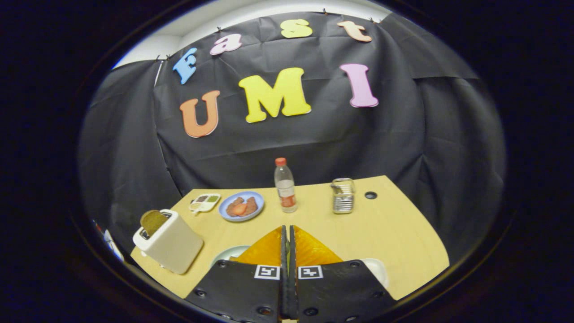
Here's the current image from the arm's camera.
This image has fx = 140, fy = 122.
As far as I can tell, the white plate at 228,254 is 32.2 cm from the camera.
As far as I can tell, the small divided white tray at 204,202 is 63.4 cm from the camera.
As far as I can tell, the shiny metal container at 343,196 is 48.0 cm from the camera.
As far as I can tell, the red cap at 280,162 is 47.1 cm from the camera.
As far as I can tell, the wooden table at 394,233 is 30.7 cm from the camera.
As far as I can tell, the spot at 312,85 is 65.8 cm from the camera.
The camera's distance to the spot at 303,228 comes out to 43.8 cm.
